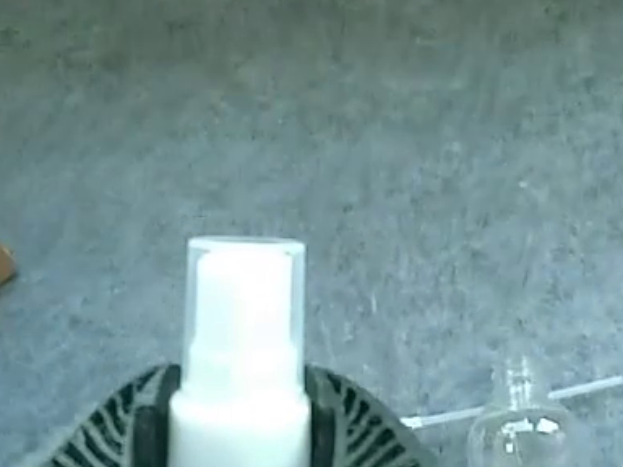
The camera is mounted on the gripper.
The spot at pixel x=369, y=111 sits 37.1 cm from the camera.
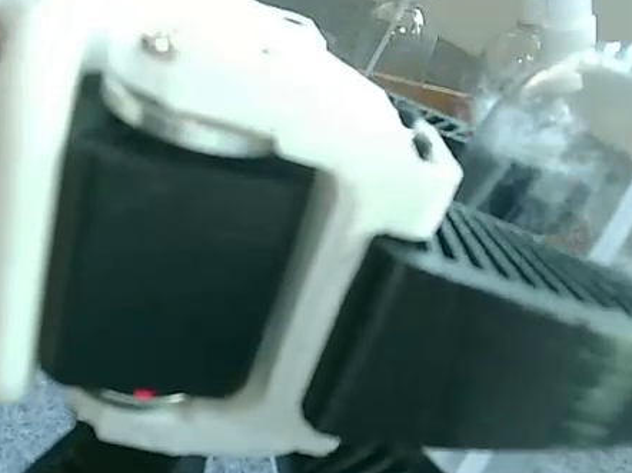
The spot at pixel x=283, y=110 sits 6.0 cm from the camera.
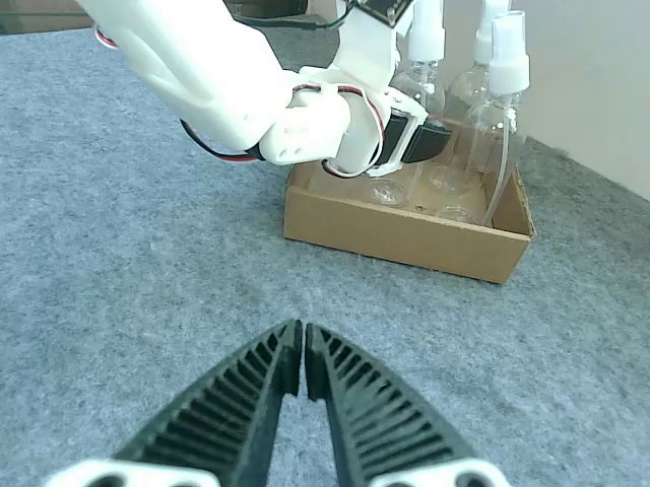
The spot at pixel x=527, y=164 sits 43.8 cm from the camera.
